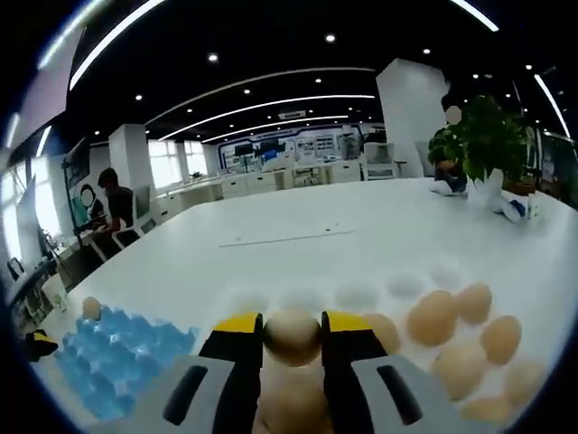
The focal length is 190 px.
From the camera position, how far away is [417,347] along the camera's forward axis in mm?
94

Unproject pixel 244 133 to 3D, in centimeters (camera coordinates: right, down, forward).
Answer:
(-147.9, -282.4, 532.1)

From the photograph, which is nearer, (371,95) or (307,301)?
(307,301)

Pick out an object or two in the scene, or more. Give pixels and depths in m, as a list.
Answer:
- pale beige egg (293, 334): 0.092 m

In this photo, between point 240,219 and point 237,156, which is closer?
point 240,219

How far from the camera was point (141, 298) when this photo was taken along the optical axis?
0.233 meters

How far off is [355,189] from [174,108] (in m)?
4.585

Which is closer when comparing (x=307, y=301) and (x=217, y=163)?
(x=307, y=301)

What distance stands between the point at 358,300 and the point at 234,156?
613.3cm

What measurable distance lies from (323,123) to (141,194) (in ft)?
17.280

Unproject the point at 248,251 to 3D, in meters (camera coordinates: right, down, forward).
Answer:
(-0.084, 0.053, 0.363)

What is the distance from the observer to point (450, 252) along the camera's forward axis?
0.767 feet

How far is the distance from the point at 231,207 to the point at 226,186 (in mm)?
2058

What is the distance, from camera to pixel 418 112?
7.169 ft

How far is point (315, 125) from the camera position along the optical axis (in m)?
5.211

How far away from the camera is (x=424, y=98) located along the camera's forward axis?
2.062 meters

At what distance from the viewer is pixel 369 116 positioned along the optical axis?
507.8 cm

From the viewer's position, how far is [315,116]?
5082mm
